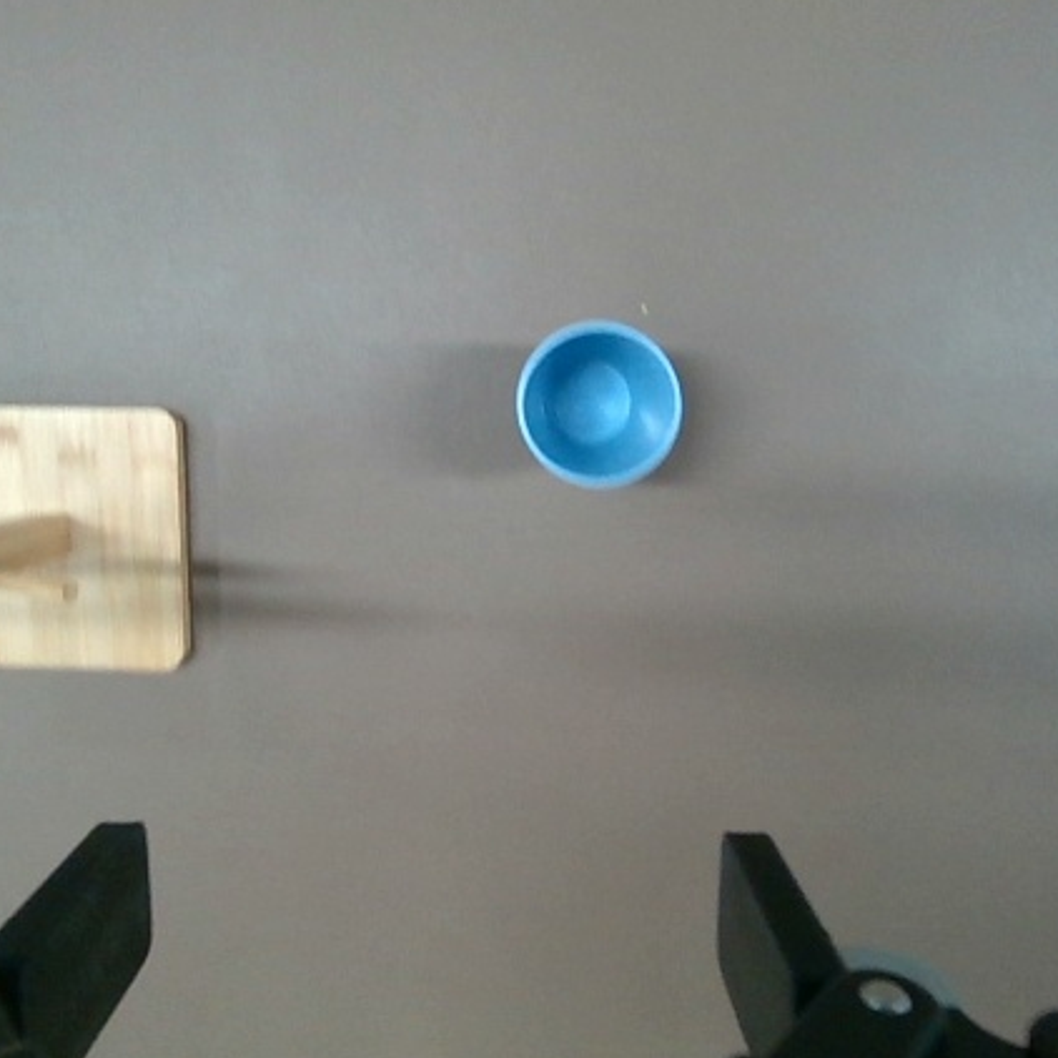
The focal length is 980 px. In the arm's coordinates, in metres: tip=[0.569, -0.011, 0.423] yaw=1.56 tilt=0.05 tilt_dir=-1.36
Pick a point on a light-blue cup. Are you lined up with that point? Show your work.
Light-blue cup: at (597, 389)
Where the gripper would land: (512, 552)
Error right in the image ~ 0.053 m
Error up in the image ~ 0.097 m
Image right, in the arm's axes = (cos(yaw), sin(yaw)) = (cos(1.56), sin(1.56)) = (0.011, 1.000)
Image up, in the arm's axes = (-sin(yaw), cos(yaw)) = (-1.000, 0.011)
Move = error right * image right + error up * image up = 0.053 * (0.011, 1.000) + 0.097 * (-1.000, 0.011) = (-0.096, 0.054) m
New position = tip + move = (0.569, -0.011) + (-0.096, 0.054) = (0.473, 0.043) m
Length of the move = sqrt((-0.096)**2 + 0.054**2) = 0.110 m
Lined up (within 0.02 m)? 0.110 >= 0.02, so no
